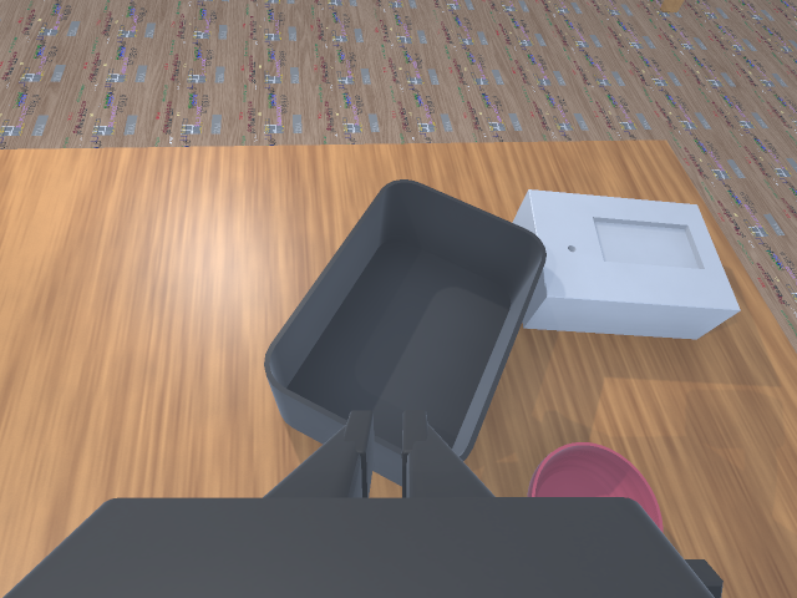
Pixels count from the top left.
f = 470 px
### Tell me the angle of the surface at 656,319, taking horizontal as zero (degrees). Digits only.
90

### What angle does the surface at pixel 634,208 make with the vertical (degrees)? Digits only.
90

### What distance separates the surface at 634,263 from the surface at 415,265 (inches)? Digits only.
6

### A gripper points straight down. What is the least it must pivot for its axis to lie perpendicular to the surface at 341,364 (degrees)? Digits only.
0

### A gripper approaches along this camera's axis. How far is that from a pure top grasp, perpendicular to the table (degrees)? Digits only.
31

